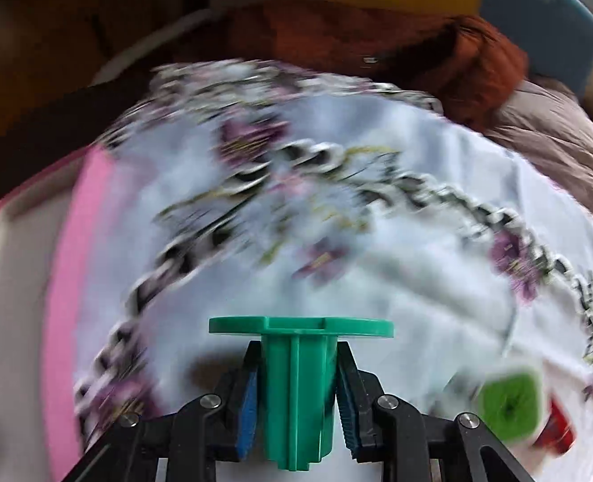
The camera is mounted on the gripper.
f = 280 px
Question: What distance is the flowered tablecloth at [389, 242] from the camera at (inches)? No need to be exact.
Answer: roughly 6 in

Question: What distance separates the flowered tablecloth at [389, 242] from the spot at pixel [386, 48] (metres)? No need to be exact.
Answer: roughly 0.41 m

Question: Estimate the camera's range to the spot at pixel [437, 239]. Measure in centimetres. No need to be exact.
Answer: roughly 16 cm

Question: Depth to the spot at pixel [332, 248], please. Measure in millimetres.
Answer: roughly 159 mm

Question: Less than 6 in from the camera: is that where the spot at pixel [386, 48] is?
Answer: no

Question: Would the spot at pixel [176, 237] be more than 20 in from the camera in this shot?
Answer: no

